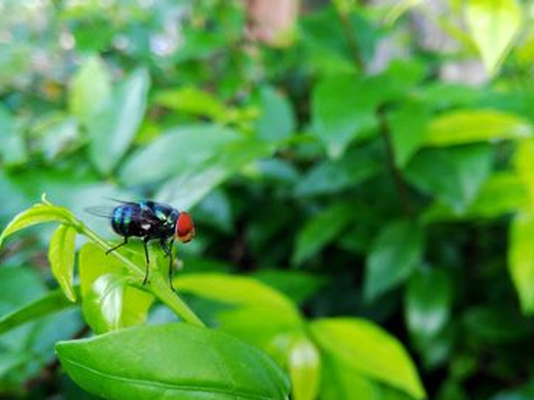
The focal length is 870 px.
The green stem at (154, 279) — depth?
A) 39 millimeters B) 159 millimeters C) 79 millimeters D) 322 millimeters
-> C
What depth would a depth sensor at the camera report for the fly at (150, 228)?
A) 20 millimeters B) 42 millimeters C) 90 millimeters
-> C
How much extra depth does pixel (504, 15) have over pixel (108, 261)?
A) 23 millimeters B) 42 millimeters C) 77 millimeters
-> A
